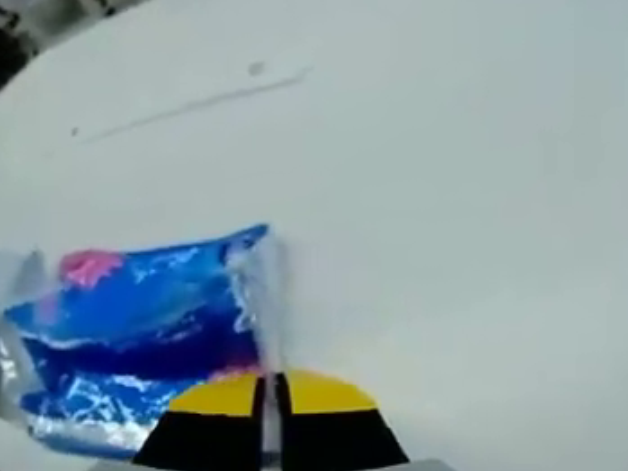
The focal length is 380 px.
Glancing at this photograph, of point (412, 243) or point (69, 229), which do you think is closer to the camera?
point (412, 243)

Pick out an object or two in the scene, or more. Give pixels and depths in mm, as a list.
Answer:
- crinkled blue plastic packet (137, 338): 127 mm

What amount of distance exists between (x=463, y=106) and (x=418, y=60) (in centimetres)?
6.8

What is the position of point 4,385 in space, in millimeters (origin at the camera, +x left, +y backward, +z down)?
(164, -147, 89)

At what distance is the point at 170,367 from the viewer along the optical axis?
12.8 centimetres

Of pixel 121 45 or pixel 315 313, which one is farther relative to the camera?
pixel 121 45

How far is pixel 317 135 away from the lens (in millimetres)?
222

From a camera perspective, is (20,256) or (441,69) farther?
(441,69)

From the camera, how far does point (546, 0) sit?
28.7 centimetres

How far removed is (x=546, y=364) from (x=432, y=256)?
0.067 metres

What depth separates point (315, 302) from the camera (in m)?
0.155

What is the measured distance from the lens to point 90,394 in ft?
0.435

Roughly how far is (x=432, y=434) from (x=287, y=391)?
5.6 centimetres

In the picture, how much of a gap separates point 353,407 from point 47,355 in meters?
0.136

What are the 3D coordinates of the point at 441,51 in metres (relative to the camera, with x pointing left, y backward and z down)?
(-0.102, -0.255, -0.136)

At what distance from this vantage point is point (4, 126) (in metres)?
0.438

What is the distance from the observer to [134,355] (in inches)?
5.03

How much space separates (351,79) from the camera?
0.832ft
